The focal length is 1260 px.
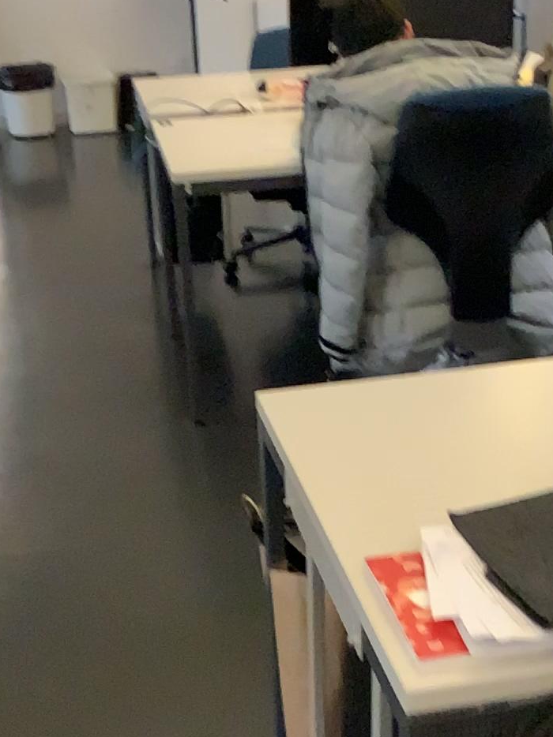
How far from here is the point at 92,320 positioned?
14.8ft

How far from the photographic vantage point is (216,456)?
3419mm

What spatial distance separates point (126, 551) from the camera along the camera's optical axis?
2969mm

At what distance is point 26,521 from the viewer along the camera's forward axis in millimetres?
3132

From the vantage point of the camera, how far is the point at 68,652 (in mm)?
2581

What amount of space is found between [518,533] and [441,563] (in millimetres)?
99

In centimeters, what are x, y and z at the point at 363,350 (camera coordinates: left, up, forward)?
(-23, 5, 331)

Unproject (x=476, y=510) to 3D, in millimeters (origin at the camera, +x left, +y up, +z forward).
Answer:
(-232, -164, 1448)

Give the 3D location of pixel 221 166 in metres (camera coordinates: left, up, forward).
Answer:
(0.15, 0.56, 3.56)

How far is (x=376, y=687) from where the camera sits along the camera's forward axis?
4.65 feet

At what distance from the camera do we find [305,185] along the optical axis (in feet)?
10.8

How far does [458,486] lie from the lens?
157cm

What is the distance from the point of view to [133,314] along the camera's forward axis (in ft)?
14.8
